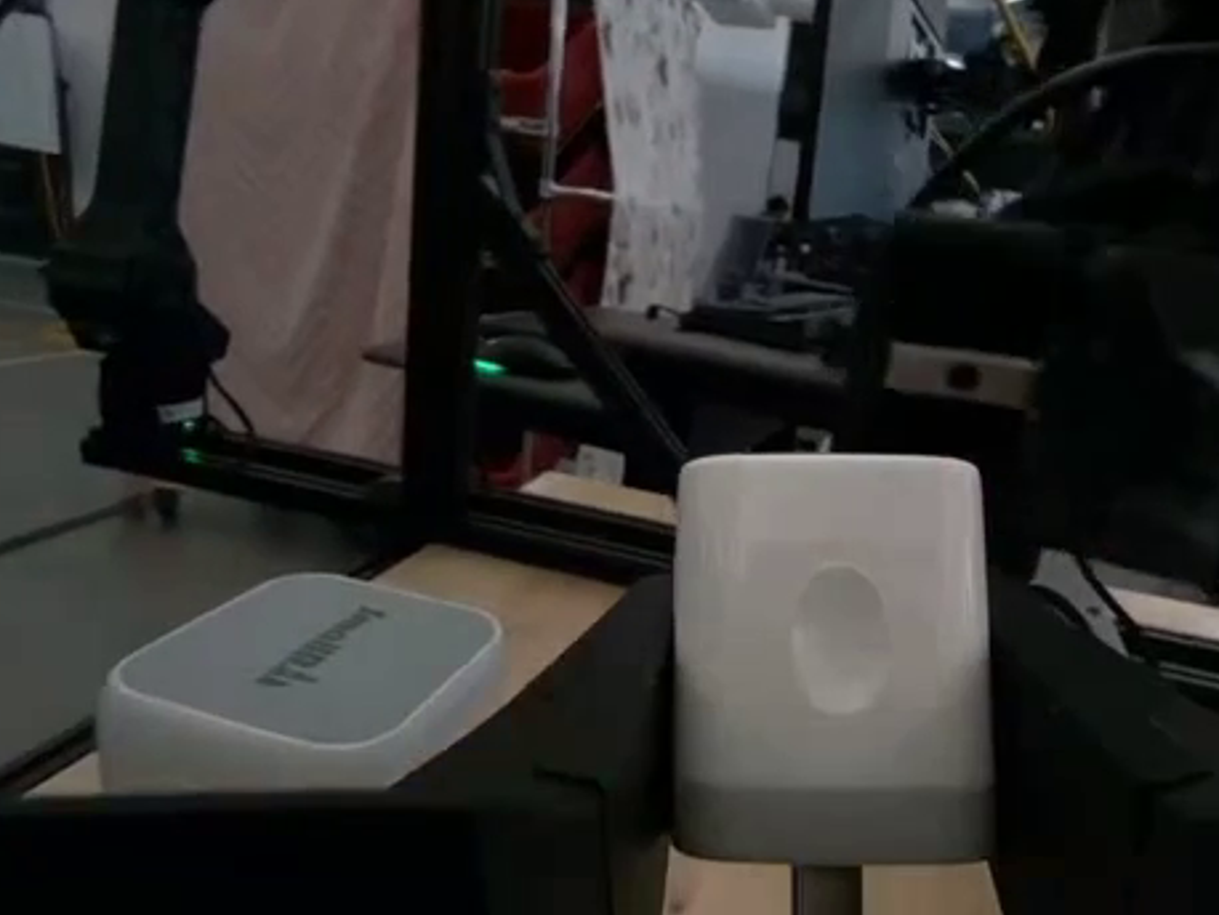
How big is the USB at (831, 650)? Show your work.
Actual size ≈ 3.9 cm
Endpoints: (831, 456), (831, 865)
Apparent size = 865 − 456 = 409 px
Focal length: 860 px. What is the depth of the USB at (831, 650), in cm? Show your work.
Depth = focal length × actual size ÷ apparent size = 860 × 3.9 ÷ 409 = 8.2 cm
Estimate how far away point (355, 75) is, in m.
1.993
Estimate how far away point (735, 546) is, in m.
0.085
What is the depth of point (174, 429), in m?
0.624
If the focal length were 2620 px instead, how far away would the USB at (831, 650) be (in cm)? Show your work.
Depth = focal length × actual size ÷ apparent size = 2620 × 3.9 ÷ 409 = 25.0 cm
